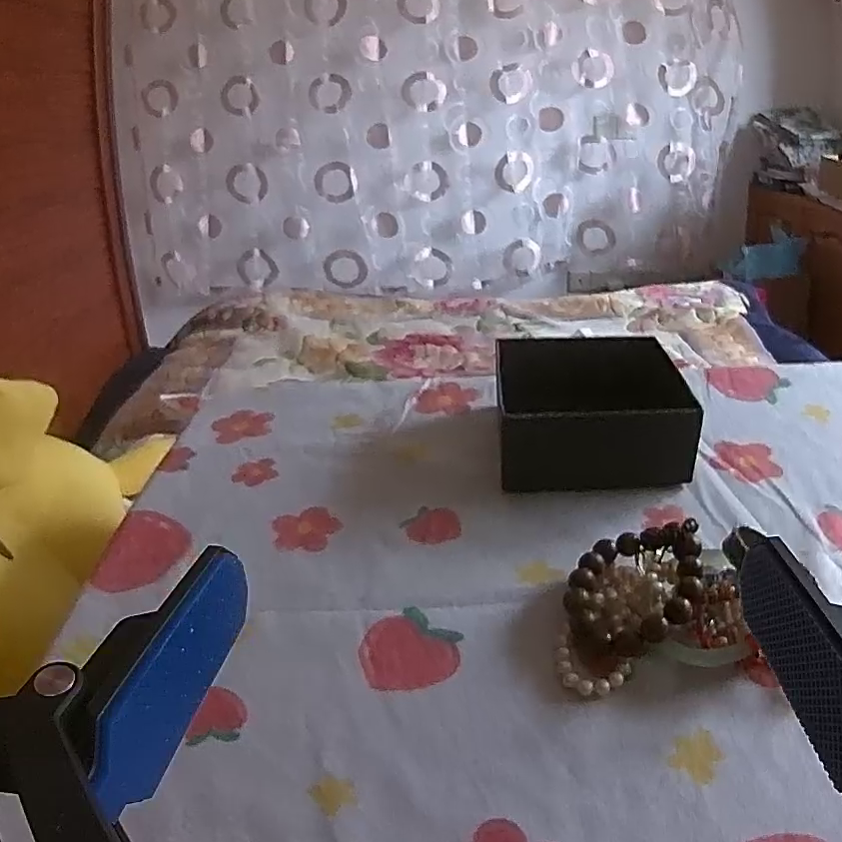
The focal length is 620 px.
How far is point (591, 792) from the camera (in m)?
0.20
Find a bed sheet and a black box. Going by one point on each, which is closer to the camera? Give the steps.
Bed sheet: pixel (254, 338), depth ≈ 124.2 cm
Black box: pixel (558, 396), depth ≈ 47.7 cm
Compare the depths: 47.7 < 124.2
Answer: black box
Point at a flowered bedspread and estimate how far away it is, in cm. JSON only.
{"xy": [387, 802], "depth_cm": 19.4}
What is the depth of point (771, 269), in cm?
188.7
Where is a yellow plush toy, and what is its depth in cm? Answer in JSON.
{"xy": [4, 612], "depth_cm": 38.6}
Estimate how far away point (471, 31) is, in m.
1.87
